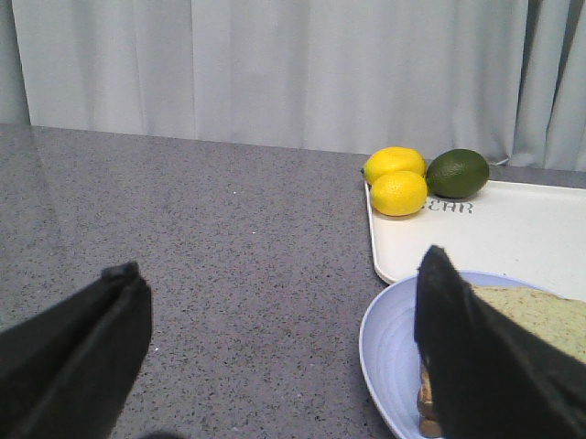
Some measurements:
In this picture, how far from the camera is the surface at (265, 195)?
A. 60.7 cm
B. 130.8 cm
A
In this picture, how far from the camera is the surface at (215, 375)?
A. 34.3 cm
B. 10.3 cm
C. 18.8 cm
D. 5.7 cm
A
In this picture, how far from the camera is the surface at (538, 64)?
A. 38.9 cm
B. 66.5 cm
B
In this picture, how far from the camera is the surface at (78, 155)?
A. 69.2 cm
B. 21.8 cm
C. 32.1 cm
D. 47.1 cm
A
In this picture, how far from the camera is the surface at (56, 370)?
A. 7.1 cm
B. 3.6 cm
A
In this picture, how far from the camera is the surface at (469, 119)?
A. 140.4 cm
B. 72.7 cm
B
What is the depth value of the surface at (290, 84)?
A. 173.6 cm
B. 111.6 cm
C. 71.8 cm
C
